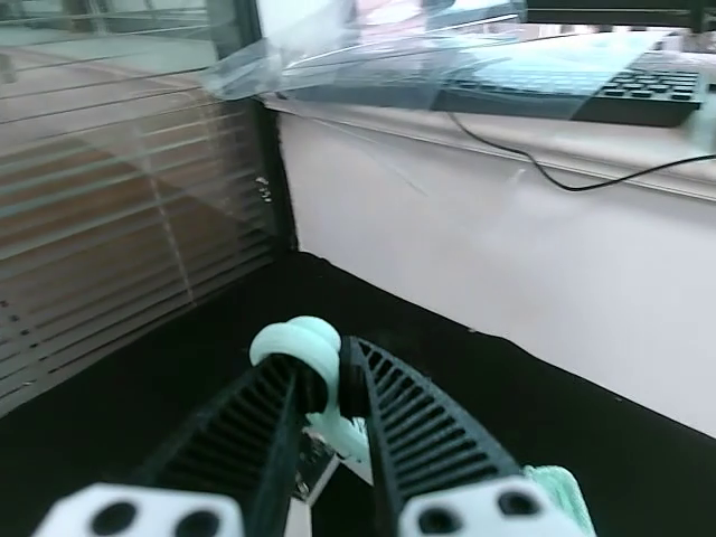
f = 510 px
* **camera depth of the spot at pixel column 342, row 253:** 76.7 cm
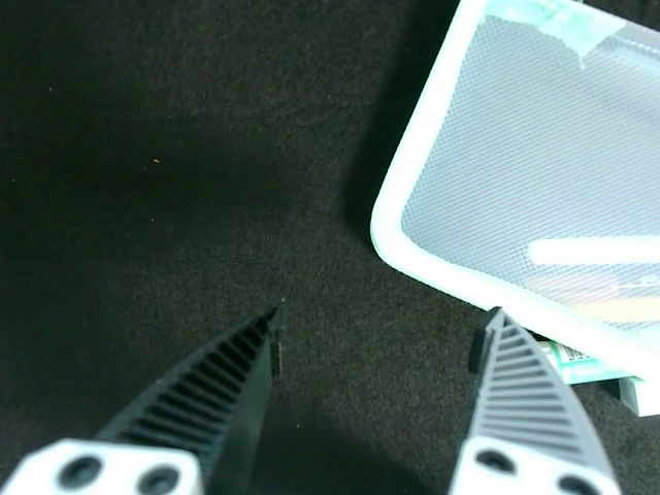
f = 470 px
* **camera depth of the spot at pixel column 344, row 143:** 20.4 cm
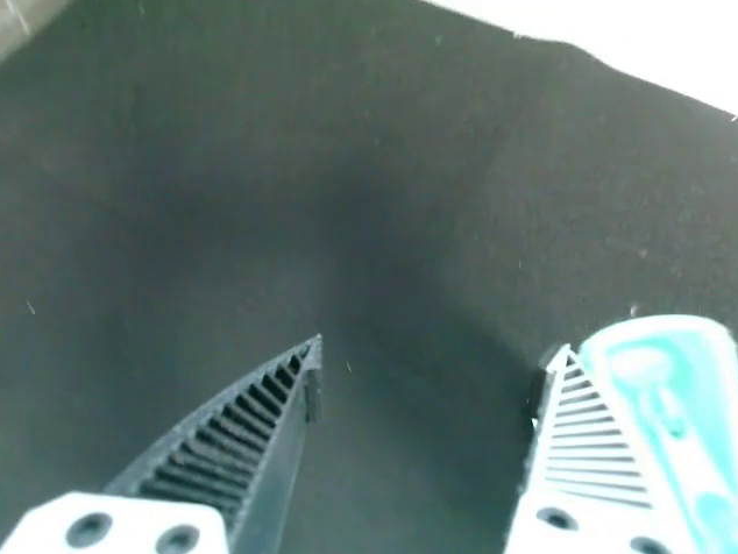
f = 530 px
* **camera depth of the spot at pixel column 692, row 120:** 36.3 cm
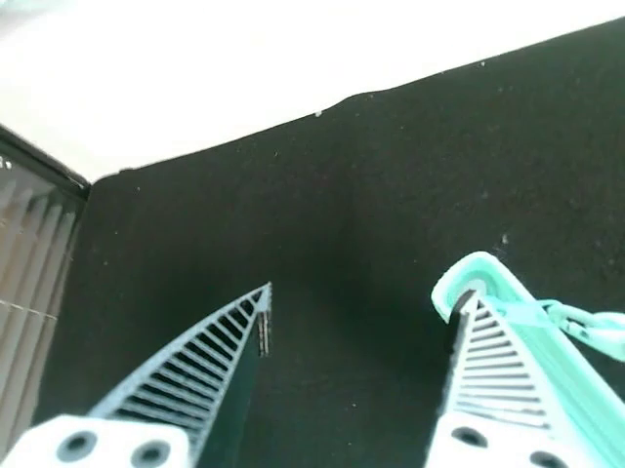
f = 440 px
* **camera depth of the spot at pixel column 84, row 253:** 50.0 cm
